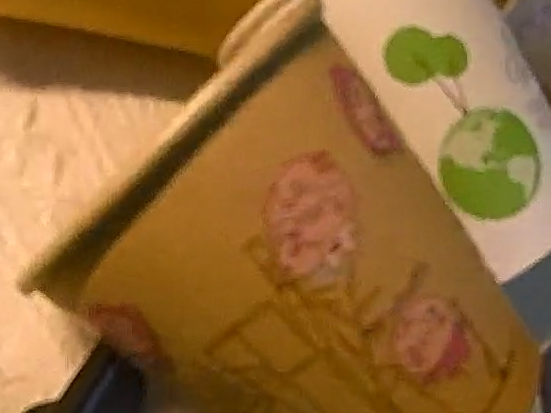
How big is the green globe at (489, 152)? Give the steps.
Actual size ≈ 2.3 cm
Edges: (489, 109), (489, 218)
Size in the image = 218 - 109 = 109 px
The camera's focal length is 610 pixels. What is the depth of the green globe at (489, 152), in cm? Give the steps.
Depth = focal length × actual size / size in the image = 610 × 2.3 / 109 = 12.9 cm
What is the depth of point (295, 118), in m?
0.08
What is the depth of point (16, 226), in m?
0.12
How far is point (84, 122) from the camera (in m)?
0.14
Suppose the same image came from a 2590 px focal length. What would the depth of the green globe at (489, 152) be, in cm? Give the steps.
Depth = focal length × actual size / size in the image = 2590 × 2.3 / 109 = 54.7 cm
